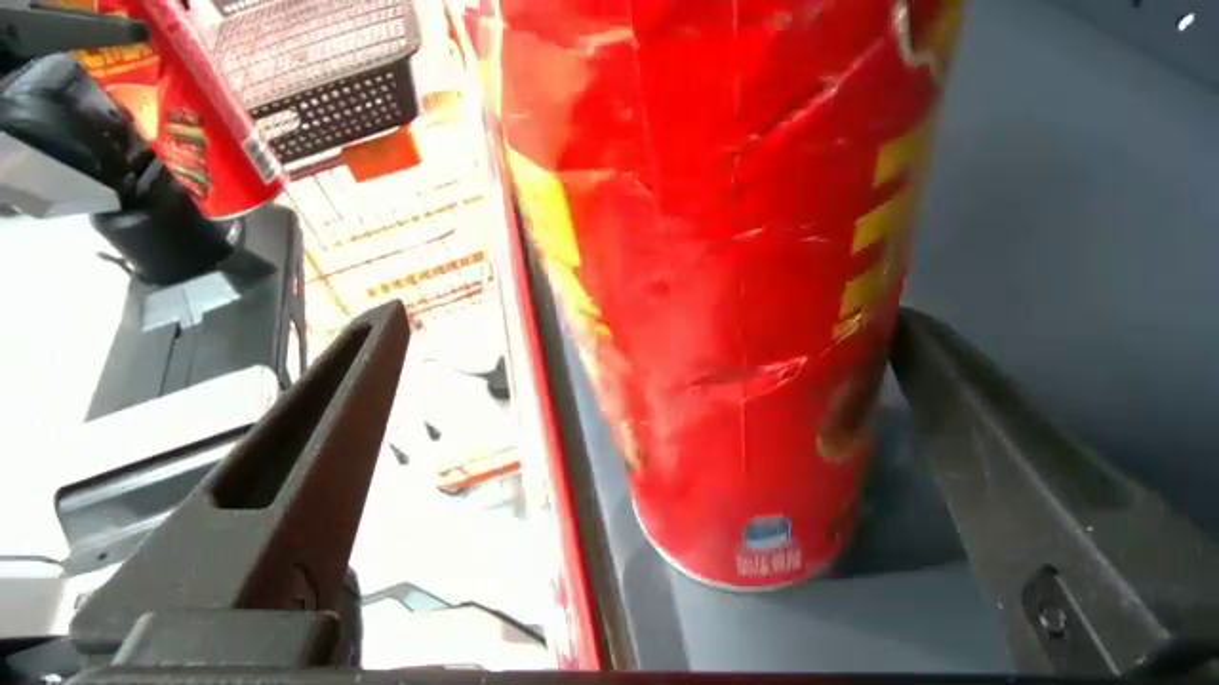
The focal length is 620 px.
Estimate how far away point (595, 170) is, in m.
0.084
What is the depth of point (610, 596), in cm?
18.7
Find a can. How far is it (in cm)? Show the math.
Position in the image: (159, 77)
Endpoints: (141, 134), (218, 72)
Size in the image = √((218 − 141)² + (134 − 72)²) = 99 px
Actual size ≈ 6.3 cm
Distance from the camera = focal length × actual size ÷ size in the image = 620 × 6.3 ÷ 99 = 39.5 cm
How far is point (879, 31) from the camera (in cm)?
6.9
